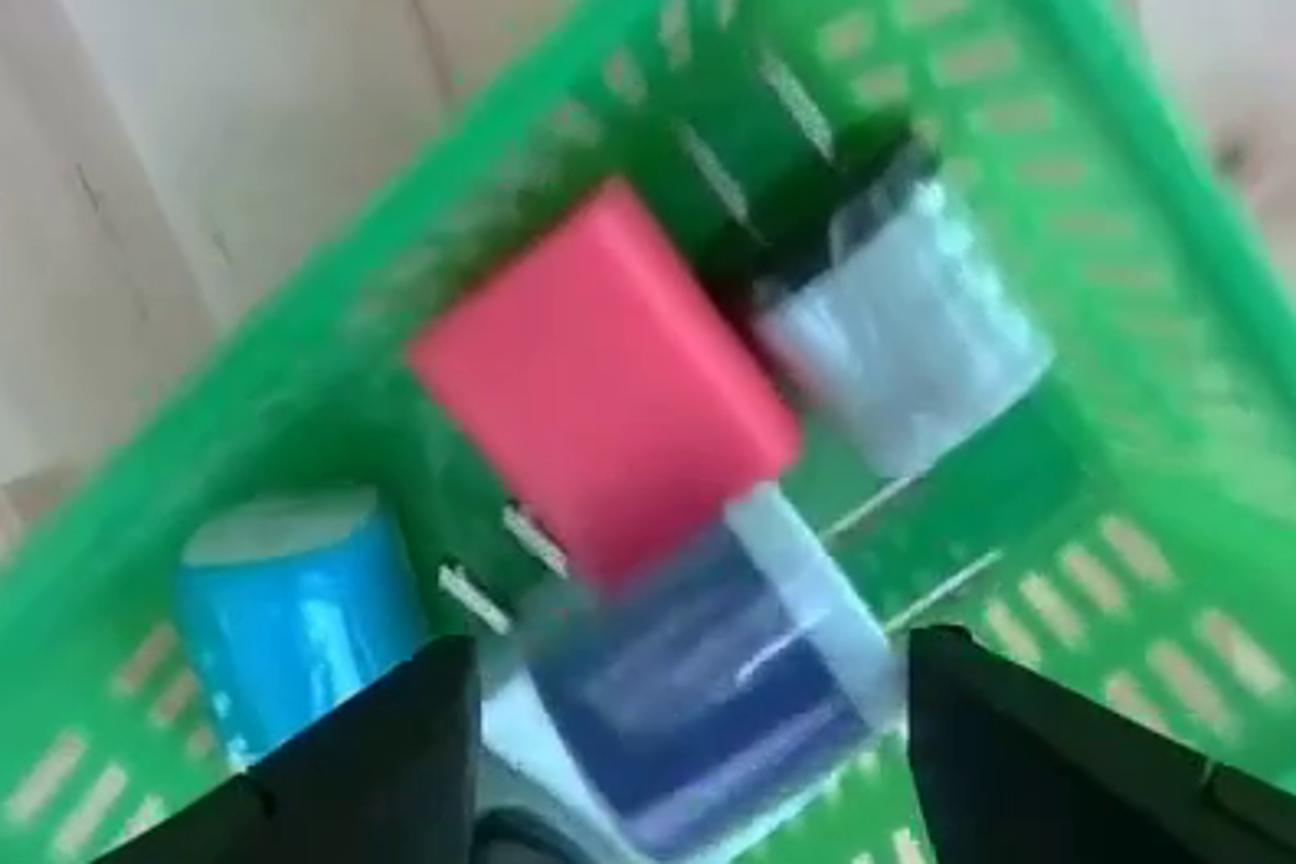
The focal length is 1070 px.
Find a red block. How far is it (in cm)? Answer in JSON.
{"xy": [607, 371], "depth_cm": 11.6}
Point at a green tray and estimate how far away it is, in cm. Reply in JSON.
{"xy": [1212, 486], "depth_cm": 12.9}
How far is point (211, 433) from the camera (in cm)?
10.4
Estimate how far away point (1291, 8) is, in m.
0.139
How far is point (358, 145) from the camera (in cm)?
14.6
